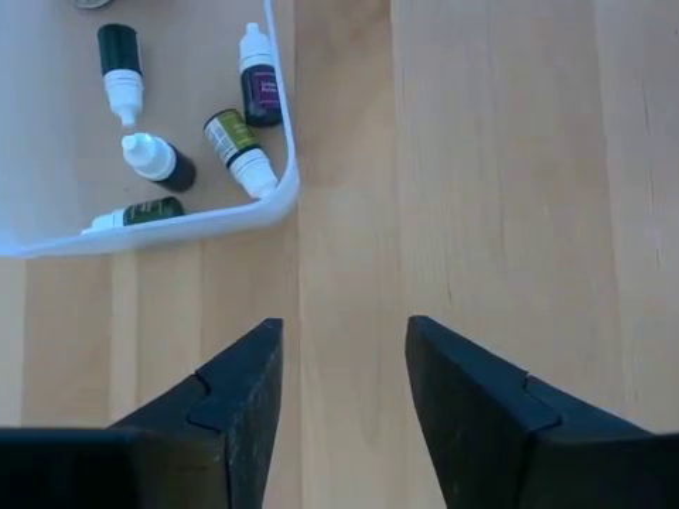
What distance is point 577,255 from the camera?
0.674ft

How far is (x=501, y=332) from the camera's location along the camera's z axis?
20.4cm

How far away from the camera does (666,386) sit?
19.7cm

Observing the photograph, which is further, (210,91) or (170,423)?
(210,91)

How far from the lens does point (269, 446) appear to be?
66 millimetres

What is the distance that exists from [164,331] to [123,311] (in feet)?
0.078

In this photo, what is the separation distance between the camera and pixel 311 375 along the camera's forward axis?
20.8 cm

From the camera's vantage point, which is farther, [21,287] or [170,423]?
[21,287]

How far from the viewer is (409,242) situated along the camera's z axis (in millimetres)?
212

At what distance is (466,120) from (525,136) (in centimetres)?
2.7

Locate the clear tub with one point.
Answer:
(275, 198)

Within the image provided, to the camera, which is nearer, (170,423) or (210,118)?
(170,423)

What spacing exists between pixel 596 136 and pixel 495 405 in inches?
7.29

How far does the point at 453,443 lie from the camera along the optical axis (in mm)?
84

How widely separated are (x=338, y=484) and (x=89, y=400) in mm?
126

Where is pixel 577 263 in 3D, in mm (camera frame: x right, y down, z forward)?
(103, 4, 205)

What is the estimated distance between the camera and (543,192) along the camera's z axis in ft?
0.688

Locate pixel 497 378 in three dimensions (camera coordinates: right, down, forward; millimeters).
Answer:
(25, 20, 75)
